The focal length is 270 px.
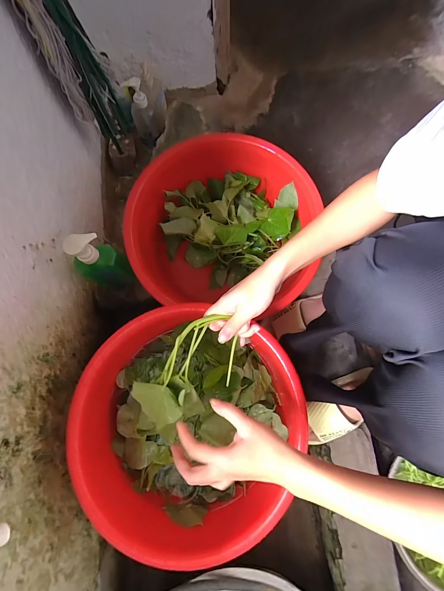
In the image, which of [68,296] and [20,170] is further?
[68,296]

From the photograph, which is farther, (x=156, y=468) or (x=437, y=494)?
(x=156, y=468)

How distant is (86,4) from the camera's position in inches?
26.46

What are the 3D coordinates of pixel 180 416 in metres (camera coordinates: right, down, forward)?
(-0.049, 0.146, 0.323)

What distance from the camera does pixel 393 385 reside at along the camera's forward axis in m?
0.252

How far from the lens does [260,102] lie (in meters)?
0.934

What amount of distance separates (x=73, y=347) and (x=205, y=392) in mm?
297

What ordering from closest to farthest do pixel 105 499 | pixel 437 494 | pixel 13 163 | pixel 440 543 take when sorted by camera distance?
1. pixel 440 543
2. pixel 437 494
3. pixel 105 499
4. pixel 13 163

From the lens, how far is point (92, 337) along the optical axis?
638 millimetres

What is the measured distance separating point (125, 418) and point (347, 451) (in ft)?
1.547

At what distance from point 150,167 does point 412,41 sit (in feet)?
3.866

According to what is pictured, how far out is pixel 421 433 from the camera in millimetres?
228

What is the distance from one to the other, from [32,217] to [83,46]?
36.0 cm

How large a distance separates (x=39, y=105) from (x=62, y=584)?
859 mm

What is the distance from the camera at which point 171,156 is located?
56.0 cm

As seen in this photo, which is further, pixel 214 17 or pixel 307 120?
pixel 307 120

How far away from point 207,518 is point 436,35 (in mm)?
1641

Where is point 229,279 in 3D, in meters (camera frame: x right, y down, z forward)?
(0.019, -0.038, 0.648)

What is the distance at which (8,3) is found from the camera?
0.457 meters

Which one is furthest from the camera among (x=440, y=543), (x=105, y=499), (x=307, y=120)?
(x=307, y=120)

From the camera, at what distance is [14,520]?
1.198 feet

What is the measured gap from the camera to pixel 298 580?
23.67 inches

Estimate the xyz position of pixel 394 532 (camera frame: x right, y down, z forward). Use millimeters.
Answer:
(162, 223, 253)
